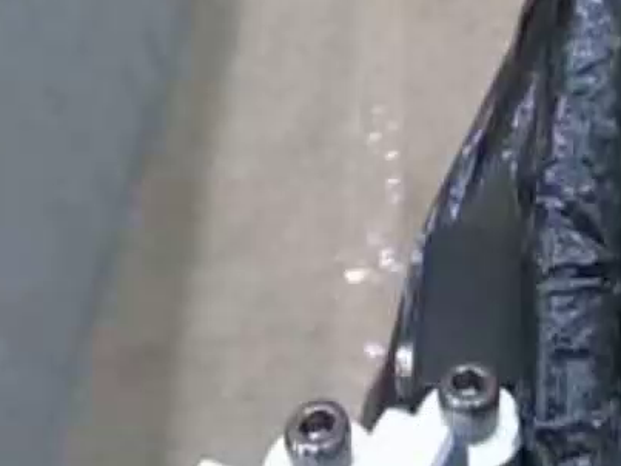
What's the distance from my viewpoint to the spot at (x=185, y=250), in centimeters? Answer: Approximately 57.4 cm.
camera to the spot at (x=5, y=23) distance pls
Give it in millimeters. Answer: Approximately 461 mm.
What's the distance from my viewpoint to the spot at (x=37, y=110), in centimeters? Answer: Approximately 49.6 cm.
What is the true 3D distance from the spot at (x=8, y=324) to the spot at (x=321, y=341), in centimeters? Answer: Approximately 18.3 cm.
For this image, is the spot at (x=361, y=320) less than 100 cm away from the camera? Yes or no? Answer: Yes.
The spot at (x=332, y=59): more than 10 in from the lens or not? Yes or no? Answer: Yes.
